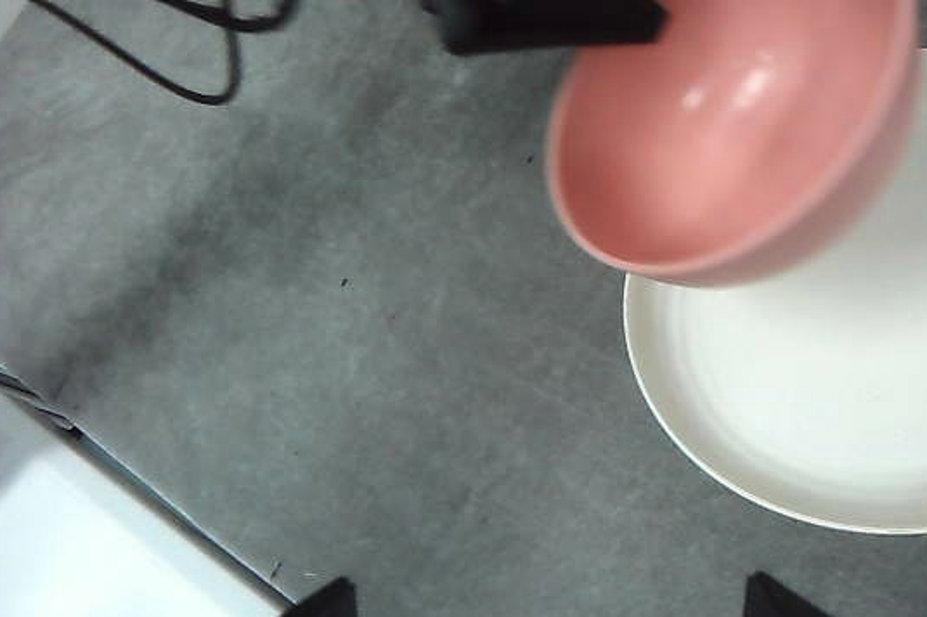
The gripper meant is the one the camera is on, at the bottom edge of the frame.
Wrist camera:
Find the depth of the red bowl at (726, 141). 29 cm
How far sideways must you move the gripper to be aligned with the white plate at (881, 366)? right: 13 cm
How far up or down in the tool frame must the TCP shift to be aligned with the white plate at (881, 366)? down: 2 cm
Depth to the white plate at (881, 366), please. 30 cm
